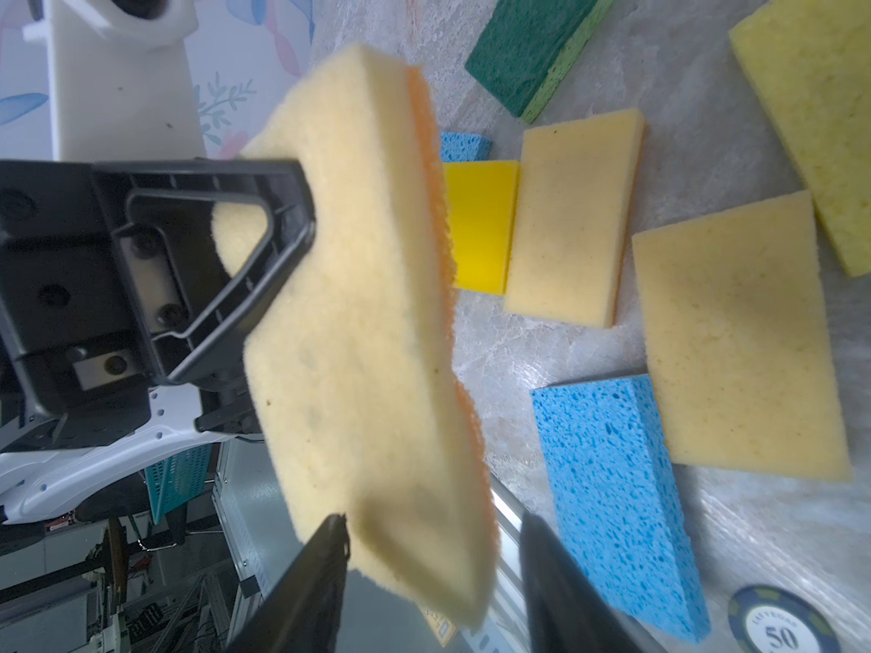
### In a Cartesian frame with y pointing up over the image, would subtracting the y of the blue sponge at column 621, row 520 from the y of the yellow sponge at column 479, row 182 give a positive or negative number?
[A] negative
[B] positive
[B] positive

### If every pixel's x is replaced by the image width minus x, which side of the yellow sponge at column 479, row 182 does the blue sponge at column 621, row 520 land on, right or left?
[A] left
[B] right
[A] left

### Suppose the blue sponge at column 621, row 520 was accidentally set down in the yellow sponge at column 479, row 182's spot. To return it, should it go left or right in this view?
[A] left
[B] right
[B] right

